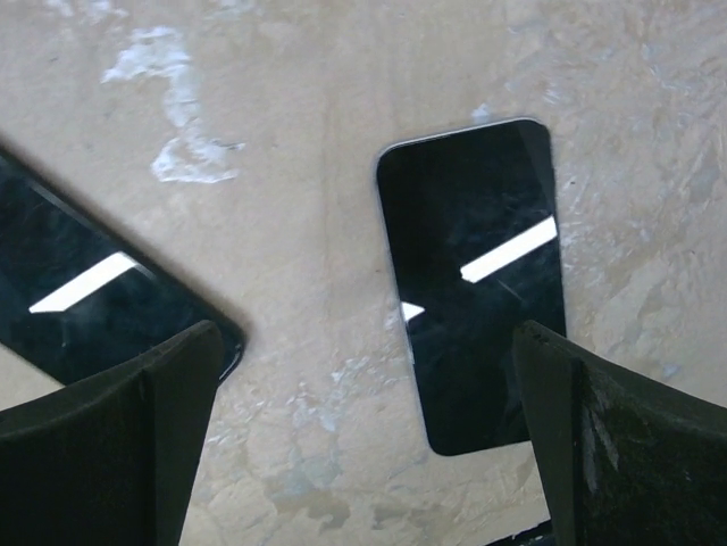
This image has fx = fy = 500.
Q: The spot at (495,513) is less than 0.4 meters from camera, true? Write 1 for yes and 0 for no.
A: 1
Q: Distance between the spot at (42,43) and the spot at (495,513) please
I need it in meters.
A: 0.292 meters
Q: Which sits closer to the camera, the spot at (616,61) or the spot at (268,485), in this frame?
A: The spot at (616,61)
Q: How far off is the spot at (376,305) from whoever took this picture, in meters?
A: 0.216 meters
